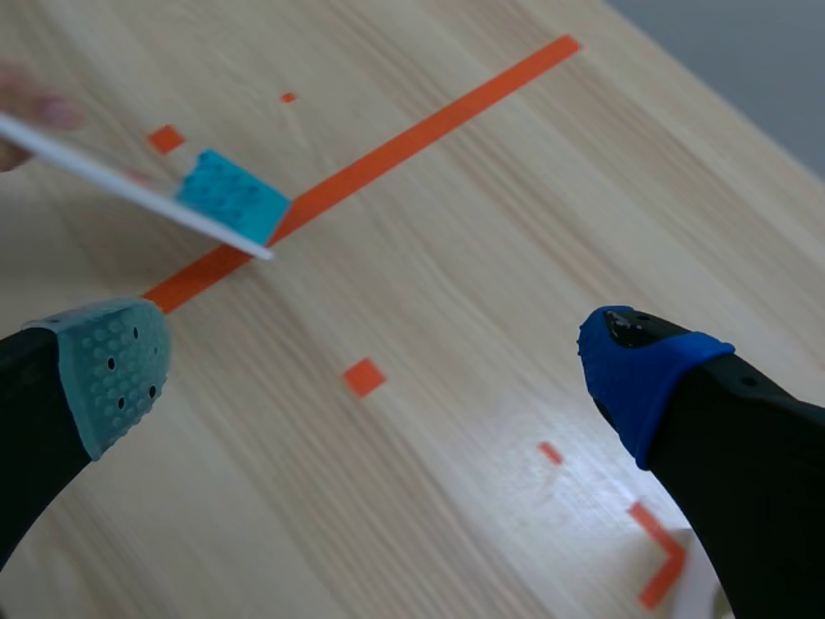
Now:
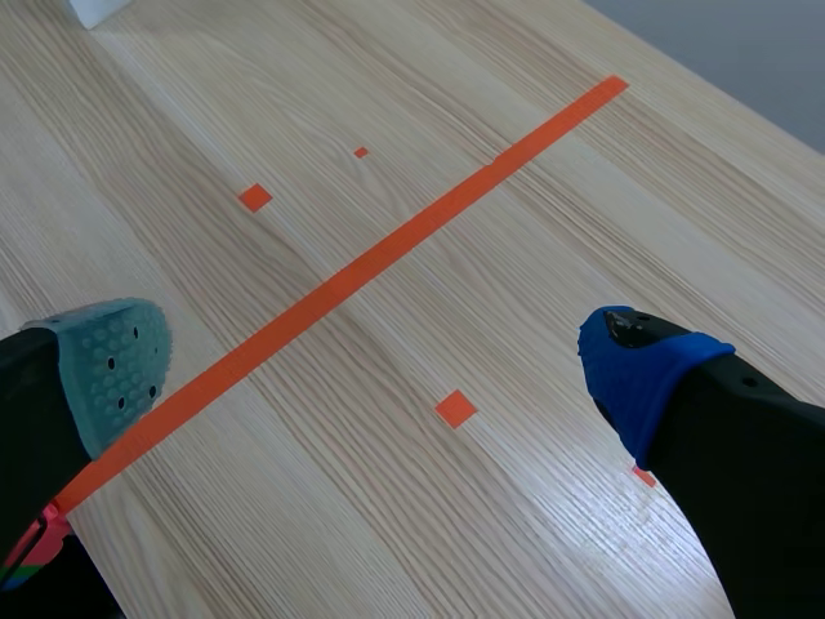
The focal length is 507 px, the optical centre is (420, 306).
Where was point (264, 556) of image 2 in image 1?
[145, 522]
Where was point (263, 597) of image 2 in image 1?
[140, 565]
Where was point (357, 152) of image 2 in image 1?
[284, 97]
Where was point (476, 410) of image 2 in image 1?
[385, 380]
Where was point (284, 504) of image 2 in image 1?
[171, 469]
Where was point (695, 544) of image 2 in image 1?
[594, 523]
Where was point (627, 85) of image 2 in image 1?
[580, 47]
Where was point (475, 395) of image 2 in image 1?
[385, 364]
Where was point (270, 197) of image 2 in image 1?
[182, 140]
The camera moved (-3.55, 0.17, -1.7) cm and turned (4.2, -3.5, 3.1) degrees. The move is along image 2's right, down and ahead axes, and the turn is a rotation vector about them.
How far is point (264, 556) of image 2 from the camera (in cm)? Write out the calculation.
Same point in image 1: (145, 522)
Lens distortion: small
Without the rotation = (145, 522) rotated by (-4.2, 3.5, -3.1) degrees = (188, 574)
Shift in x = 188 - 264 = -76 px
Pixels from centre = 188 - 420 = -232 px
Depth = (focal length · move right - pixels from centre · move ahead) / shift = (507 · (-3.55) - (-232) · (-1.7)) / (-76) = (-1799.85 - 394.4) / (-76) = -2194.25 / (-76) = 28.9 cm
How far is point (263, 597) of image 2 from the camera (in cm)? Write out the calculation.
Same point in image 1: (140, 565)
Lens distortion: small
Without the rotation = (140, 565) rotated by (-4.2, 3.5, -3.1) degrees = (184, 619)
Shift in x = 184 - 263 = -79 px
Pixels from centre = 184 - 420 = -236 px
Depth = (focal length · move right - pixels from centre · move ahead) / shift = (507 · (-3.55) - (-236) · (-1.7)) / (-79) = (-1799.85 - 401.2) / (-79) = -2201.05 / (-79) = 27.9 cm
